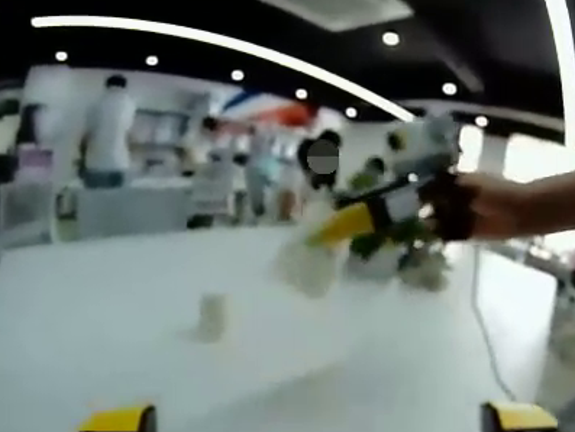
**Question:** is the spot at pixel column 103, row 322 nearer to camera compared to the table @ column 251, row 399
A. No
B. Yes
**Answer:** A

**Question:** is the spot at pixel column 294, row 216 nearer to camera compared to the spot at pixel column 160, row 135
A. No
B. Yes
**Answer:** B

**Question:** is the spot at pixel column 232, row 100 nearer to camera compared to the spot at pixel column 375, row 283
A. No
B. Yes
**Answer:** A

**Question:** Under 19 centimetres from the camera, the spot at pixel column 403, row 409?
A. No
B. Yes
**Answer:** A

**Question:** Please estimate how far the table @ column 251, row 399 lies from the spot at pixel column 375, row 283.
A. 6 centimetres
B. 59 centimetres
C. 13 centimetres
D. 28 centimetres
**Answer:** B

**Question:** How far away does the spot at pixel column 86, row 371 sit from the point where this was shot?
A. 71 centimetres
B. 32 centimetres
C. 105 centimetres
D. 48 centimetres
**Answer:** B

